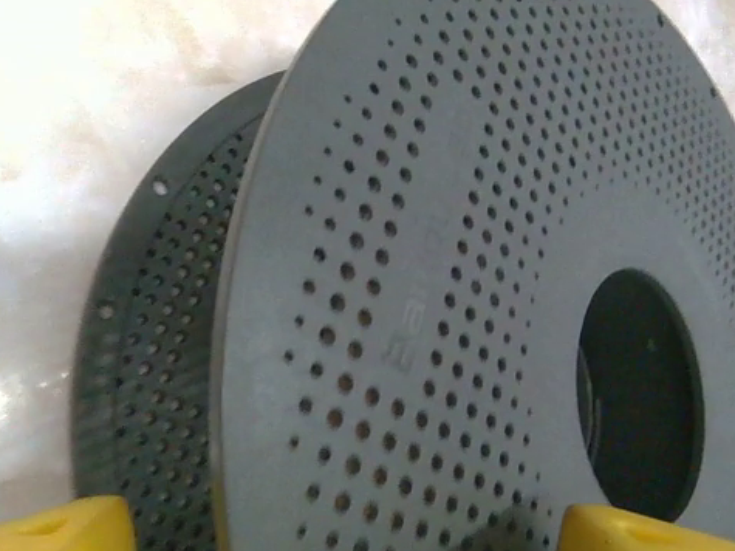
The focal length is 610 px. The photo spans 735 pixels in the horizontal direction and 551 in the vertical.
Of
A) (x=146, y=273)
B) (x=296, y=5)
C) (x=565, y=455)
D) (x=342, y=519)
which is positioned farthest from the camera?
(x=296, y=5)

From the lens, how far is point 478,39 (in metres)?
0.107

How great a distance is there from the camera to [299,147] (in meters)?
0.079

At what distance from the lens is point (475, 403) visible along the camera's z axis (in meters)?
0.091

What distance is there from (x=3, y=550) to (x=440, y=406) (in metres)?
0.059

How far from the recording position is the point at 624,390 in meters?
0.158

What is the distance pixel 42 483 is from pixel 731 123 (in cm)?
19.7

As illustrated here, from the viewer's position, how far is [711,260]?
0.508 feet

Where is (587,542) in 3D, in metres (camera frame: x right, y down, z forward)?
(0.031, 0.037, 0.084)

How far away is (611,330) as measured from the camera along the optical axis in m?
0.157

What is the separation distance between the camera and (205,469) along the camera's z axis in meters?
0.125

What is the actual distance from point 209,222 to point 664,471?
0.401ft

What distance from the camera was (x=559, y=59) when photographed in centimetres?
12.3

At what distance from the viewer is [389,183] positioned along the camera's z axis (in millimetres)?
88

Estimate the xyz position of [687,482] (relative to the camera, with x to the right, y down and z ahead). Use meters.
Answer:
(0.074, 0.048, 0.140)

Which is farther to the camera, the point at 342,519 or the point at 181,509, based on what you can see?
the point at 181,509

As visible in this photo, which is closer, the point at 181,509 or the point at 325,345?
the point at 325,345

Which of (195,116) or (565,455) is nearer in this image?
(565,455)

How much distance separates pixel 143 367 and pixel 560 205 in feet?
0.291

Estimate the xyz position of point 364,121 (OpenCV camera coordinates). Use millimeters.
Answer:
(-1, -22, 87)

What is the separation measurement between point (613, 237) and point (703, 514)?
0.067 meters

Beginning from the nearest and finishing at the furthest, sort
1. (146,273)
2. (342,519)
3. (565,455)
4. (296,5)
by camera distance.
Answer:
(342,519), (565,455), (146,273), (296,5)
